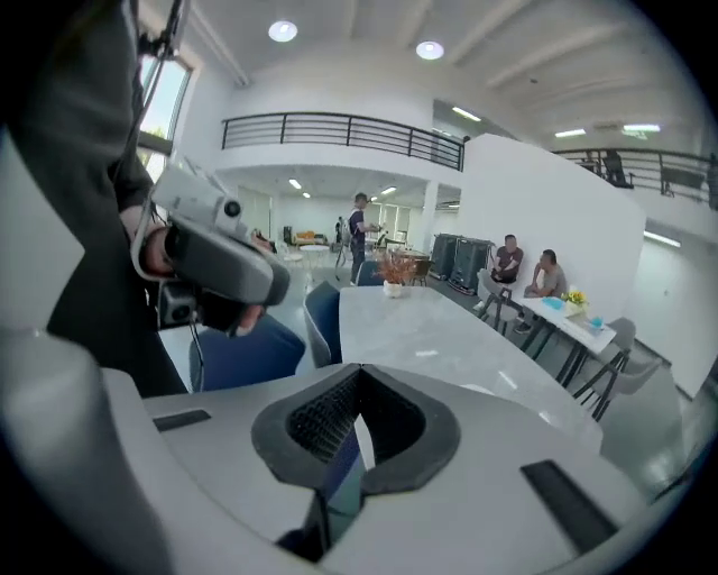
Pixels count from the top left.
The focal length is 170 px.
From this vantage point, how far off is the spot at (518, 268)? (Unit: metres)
approximately 2.166 metres
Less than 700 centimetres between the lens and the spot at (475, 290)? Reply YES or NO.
YES
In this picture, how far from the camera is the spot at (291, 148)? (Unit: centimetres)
approximately 299.3 centimetres
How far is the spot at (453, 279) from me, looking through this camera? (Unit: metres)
approximately 3.388 metres
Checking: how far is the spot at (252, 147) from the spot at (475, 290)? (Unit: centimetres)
approximately 564.5 centimetres
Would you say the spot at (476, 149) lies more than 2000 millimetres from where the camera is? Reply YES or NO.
YES
